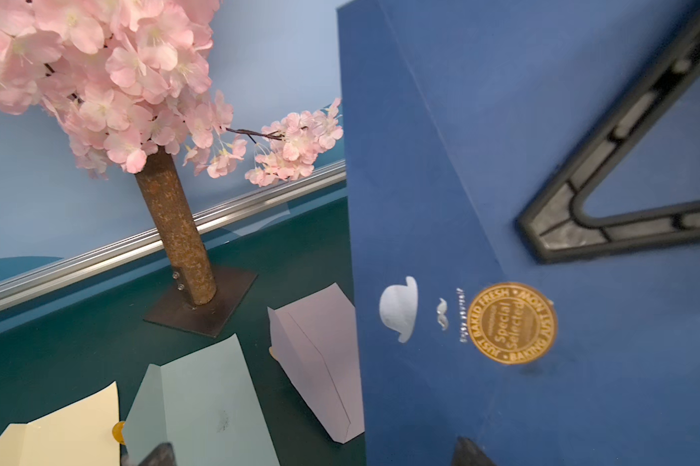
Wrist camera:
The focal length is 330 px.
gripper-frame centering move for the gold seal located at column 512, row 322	Right by 6 cm and up by 3 cm.
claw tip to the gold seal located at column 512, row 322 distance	7 cm.
